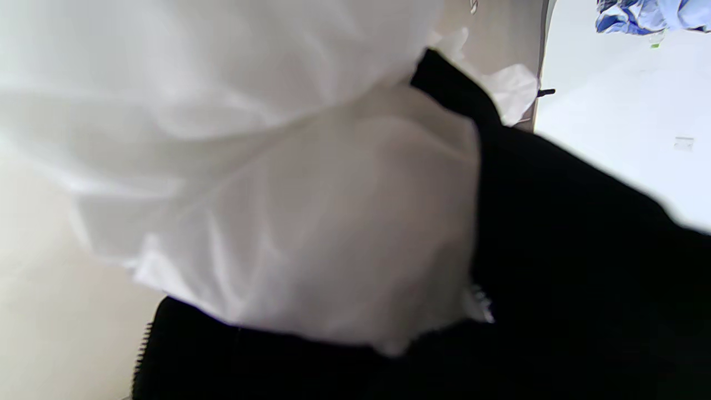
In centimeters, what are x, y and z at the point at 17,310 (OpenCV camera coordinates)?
(-36.7, 12.6, 33.1)

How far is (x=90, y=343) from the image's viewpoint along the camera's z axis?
0.383 meters

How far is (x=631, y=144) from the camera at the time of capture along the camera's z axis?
987 mm

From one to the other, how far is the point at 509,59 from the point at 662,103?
606 millimetres

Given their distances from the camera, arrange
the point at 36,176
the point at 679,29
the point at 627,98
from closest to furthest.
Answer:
the point at 36,176
the point at 679,29
the point at 627,98

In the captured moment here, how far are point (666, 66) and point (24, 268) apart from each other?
154.0 cm

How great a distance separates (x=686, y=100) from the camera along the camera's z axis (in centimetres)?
90.1

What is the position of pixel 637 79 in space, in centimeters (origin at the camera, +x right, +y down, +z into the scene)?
(93.7, -38.1, 95.4)

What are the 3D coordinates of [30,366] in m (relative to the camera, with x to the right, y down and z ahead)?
(-0.372, 0.198, 0.349)

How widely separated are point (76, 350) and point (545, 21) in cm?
119.4

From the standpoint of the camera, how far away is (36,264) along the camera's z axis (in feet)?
1.092

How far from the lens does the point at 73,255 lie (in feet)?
1.152

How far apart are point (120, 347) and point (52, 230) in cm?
18.2

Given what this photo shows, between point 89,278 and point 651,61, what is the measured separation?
1.484 meters

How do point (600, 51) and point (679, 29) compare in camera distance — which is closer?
point (679, 29)

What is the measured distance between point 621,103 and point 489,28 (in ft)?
2.191

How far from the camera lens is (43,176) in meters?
0.319

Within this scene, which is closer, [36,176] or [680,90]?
[36,176]

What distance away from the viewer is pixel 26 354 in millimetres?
344

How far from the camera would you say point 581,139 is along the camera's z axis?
1044 mm

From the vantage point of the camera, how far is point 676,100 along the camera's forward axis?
911 millimetres

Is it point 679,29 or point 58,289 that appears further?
point 679,29

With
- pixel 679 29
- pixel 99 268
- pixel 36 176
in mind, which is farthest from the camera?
pixel 679 29
